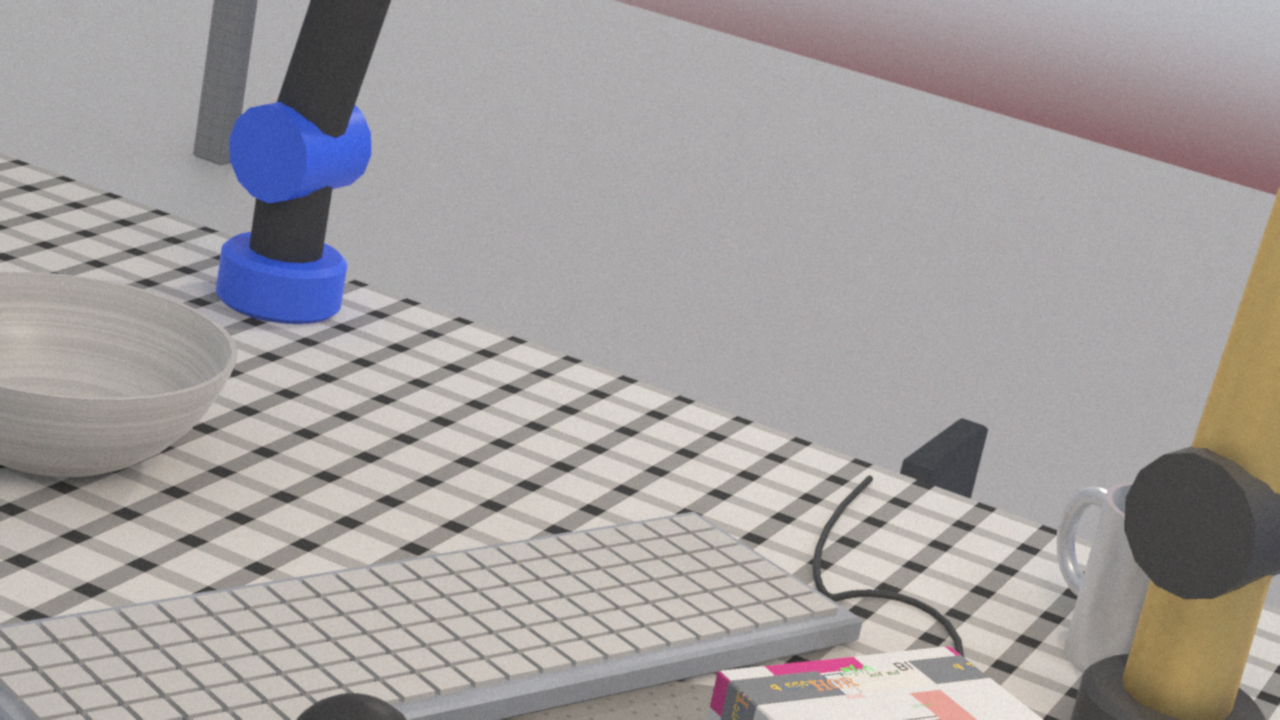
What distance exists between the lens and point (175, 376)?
1.345 m

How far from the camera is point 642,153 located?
190.00 inches

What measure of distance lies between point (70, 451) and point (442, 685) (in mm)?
251

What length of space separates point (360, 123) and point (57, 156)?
2.703 metres

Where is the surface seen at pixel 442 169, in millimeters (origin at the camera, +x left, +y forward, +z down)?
(347, 4472, -335)

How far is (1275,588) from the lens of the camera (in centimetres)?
336.6

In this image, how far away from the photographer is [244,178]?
152.3 centimetres

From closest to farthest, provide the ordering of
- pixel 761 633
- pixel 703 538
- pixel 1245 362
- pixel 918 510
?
pixel 1245 362 < pixel 761 633 < pixel 703 538 < pixel 918 510

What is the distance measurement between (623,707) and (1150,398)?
298.1cm

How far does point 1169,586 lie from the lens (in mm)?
1150

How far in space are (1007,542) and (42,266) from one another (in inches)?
23.87

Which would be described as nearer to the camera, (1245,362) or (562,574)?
(1245,362)

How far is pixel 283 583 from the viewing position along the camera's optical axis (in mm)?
1166

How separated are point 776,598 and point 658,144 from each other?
3696mm

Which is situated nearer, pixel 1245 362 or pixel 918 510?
pixel 1245 362

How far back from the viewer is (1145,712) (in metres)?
1.173

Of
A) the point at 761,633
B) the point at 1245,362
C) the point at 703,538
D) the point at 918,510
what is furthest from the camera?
the point at 918,510

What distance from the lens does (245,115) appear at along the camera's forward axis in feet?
4.962

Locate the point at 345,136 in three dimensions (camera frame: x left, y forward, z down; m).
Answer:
(0.177, 1.526, -0.134)

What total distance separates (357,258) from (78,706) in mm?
2922

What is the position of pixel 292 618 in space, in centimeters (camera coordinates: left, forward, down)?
(15.5, 113.5, 11.5)

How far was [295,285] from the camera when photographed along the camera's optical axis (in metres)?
1.528

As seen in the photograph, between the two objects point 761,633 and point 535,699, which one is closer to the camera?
point 535,699
